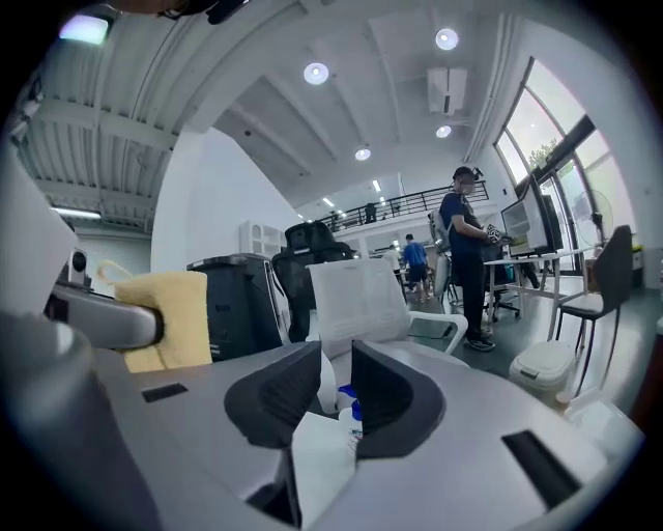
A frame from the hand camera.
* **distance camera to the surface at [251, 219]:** 255 cm
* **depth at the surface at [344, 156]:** 541 cm
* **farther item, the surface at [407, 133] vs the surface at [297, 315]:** The surface at [407, 133]
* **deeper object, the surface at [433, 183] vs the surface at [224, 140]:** The surface at [433, 183]
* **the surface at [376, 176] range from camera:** 548 cm
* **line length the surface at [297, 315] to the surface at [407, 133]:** 648 cm
